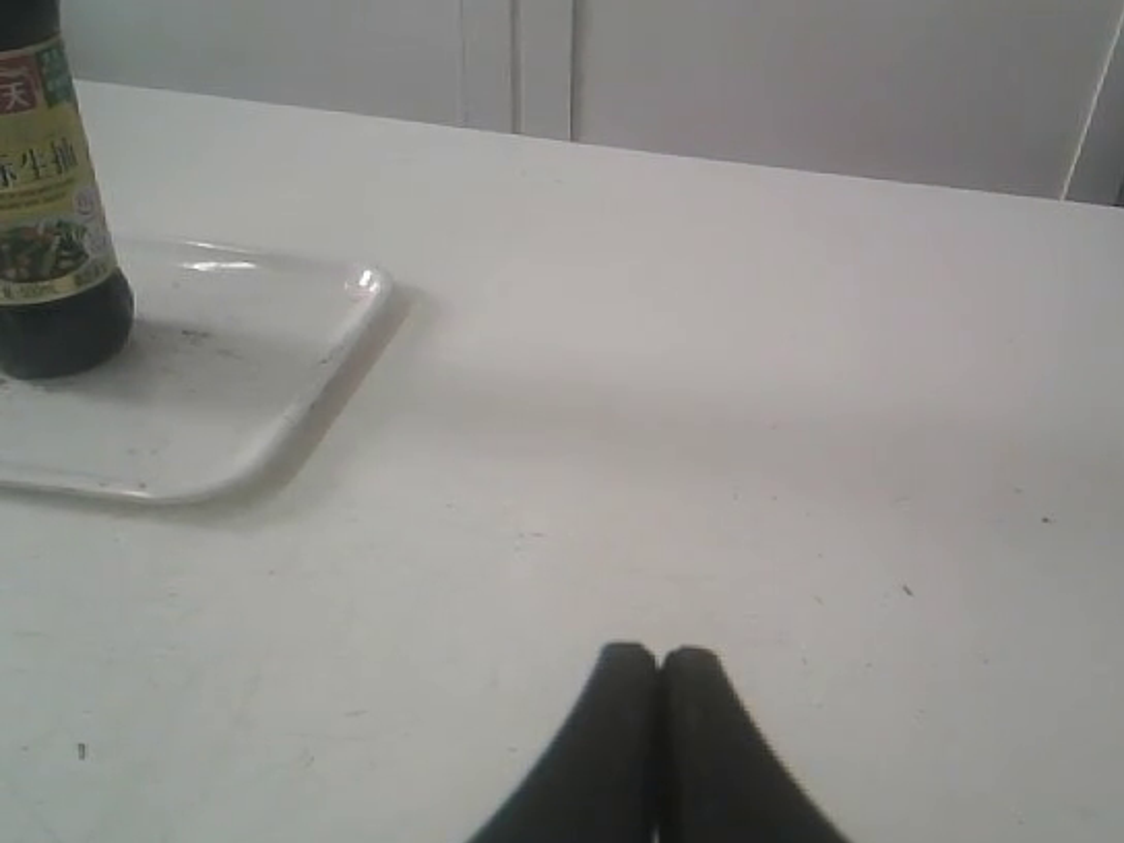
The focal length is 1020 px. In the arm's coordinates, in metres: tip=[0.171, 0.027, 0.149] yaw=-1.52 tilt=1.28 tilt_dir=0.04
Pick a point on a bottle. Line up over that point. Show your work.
Bottle: pixel (67, 298)
Where the gripper would land: below the image
Gap right in the image ≈ -0.229 m
Gap up in the image ≈ 0.289 m
Image right, in the arm's axes = (cos(yaw), sin(yaw)) = (cos(-1.52), sin(-1.52)) = (0.051, -0.999)
Image up, in the arm's axes = (-sin(yaw), cos(yaw)) = (0.999, 0.051)
Move = gap right · image right + gap up · image up = -0.229 · (0.051, -0.999) + 0.289 · (0.999, 0.051) = (0.277, 0.244) m
Goal = tip + move = (0.171, 0.027) + (0.277, 0.244) = (0.448, 0.271) m
Distance to move = √(0.277² + 0.244²) = 0.369 m
Lined up already (within 0.02 m)? 0.369 ≥ 0.02, so no
